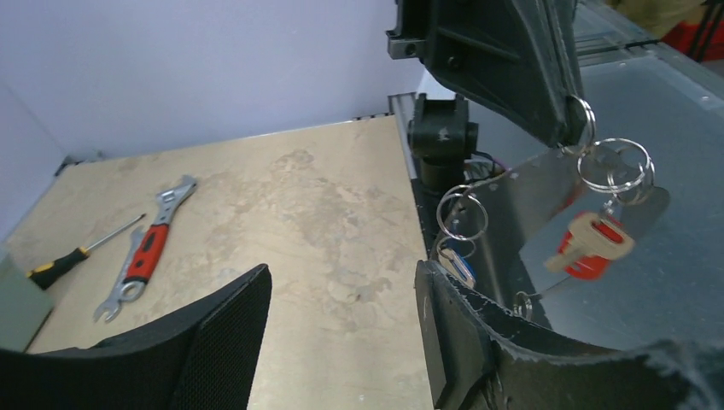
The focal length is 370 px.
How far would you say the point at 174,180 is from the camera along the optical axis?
0.688 meters

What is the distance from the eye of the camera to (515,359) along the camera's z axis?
0.062 m

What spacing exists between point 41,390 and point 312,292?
1.433ft

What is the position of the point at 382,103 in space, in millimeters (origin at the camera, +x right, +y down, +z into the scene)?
(33, -218, 783)

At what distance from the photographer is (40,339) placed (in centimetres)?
47.8

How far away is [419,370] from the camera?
0.388 meters

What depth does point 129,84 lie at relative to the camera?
72.4 centimetres

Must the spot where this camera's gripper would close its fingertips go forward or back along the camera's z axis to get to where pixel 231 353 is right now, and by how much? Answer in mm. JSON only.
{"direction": "back", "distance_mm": 45}

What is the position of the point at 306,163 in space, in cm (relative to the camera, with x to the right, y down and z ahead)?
(-10.8, -7.8, 67.0)

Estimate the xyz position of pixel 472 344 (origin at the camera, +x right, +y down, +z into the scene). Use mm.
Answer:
(24, 32, 85)

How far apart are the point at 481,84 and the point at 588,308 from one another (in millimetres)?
345

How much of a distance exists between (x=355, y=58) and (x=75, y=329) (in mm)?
622

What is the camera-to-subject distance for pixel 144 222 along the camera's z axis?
24.10 inches

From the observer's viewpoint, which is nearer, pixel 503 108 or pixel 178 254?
pixel 503 108

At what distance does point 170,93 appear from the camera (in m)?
0.739

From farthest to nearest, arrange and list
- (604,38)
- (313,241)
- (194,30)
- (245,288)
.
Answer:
(604,38), (194,30), (313,241), (245,288)

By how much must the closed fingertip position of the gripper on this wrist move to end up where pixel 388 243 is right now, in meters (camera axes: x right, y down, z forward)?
(0.038, 0.026, 0.367)

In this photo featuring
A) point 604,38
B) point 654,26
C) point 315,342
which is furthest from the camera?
point 654,26

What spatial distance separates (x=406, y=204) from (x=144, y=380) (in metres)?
0.512

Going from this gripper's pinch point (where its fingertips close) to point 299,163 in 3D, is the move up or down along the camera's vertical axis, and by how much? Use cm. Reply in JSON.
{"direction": "up", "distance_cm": 10.3}

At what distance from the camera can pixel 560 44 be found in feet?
0.448

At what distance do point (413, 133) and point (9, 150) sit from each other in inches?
30.74

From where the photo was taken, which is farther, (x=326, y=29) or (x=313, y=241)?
(x=326, y=29)

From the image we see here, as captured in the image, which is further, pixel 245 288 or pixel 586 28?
pixel 586 28

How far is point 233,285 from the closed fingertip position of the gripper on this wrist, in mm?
47

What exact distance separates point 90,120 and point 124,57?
185 mm

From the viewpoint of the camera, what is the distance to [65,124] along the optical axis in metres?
0.779
